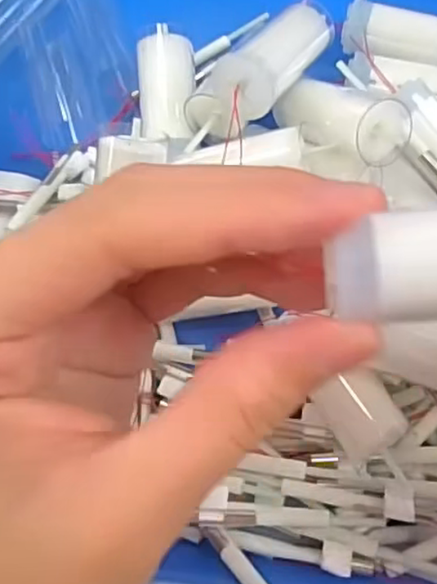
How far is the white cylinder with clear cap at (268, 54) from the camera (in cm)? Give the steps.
Edge pixels: (223, 106), (320, 10)
Physical span ≈ 4.5 cm
Span in the image = √((320 - 223)² + (106 - 10)²) = 136 px
Focal length ≈ 640 px
Depth = focal length · physical span / span in the image = 640 · 4.5 / 136 = 21.2 cm
